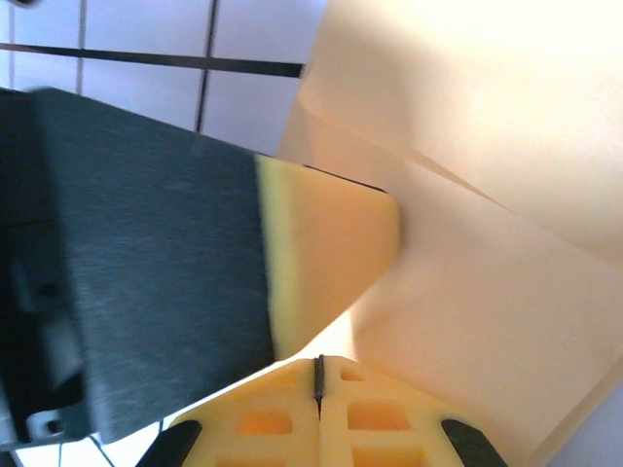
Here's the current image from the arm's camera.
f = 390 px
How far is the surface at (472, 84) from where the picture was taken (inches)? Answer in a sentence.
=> Relative to the camera, the surface at (472, 84) sits at a depth of 3.2 inches.
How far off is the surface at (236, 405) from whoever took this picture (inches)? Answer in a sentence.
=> The distance from the camera to the surface at (236, 405) is 2.7 inches.
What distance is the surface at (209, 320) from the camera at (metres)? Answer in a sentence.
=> The depth of the surface at (209, 320) is 0.063 metres.
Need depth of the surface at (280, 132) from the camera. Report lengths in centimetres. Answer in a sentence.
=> The camera sees the surface at (280, 132) at a depth of 11.3 centimetres.
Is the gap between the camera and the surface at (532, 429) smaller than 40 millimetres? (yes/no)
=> No
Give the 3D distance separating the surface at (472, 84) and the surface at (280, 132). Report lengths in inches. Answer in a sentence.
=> In the real scene, the surface at (472, 84) and the surface at (280, 132) are separated by 2.1 inches, point to point.
